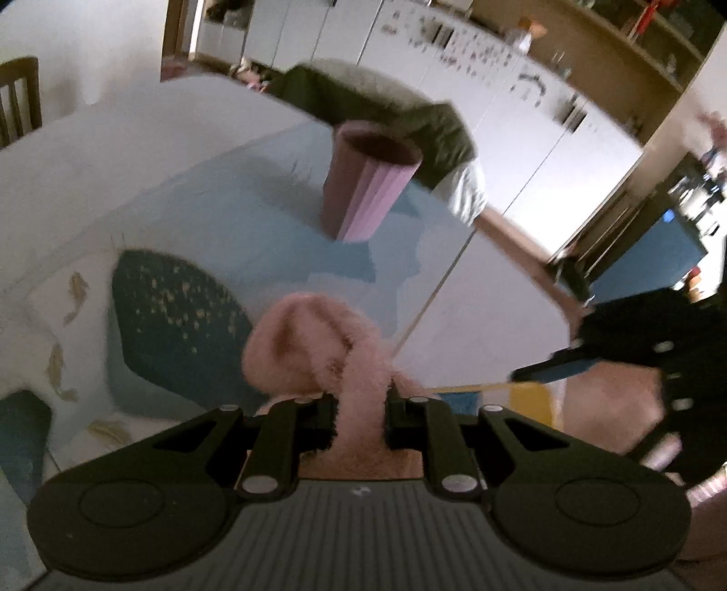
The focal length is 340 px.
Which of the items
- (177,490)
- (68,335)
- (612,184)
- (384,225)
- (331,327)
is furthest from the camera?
(612,184)

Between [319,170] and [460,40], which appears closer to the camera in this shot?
[319,170]

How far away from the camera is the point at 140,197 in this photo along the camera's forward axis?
0.28 metres

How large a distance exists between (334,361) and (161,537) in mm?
102

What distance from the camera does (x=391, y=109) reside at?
0.59 m

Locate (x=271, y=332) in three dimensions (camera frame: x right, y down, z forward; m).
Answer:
(-0.044, 0.015, 0.164)

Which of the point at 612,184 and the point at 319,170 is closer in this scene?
the point at 319,170

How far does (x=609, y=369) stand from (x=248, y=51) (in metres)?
3.32

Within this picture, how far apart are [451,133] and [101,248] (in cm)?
58.5

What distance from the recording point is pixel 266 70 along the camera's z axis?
1995 mm

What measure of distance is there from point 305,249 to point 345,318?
17.4cm

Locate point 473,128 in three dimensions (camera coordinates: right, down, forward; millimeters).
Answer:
(616, -952, 1616)

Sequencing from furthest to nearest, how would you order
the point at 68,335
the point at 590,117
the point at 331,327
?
the point at 590,117
the point at 68,335
the point at 331,327

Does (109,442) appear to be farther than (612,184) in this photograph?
No

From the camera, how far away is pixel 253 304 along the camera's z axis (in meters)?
0.26

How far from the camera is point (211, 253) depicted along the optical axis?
0.28 metres

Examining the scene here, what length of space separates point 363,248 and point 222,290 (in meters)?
0.15

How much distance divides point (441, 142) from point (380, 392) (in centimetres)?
57.8

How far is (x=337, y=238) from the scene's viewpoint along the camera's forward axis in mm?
330

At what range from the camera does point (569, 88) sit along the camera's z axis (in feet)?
3.96

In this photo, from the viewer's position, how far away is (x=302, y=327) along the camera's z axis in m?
0.16

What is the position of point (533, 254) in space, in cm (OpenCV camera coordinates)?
(106.8, -30.0, 190.8)

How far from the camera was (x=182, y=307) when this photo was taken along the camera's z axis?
239mm
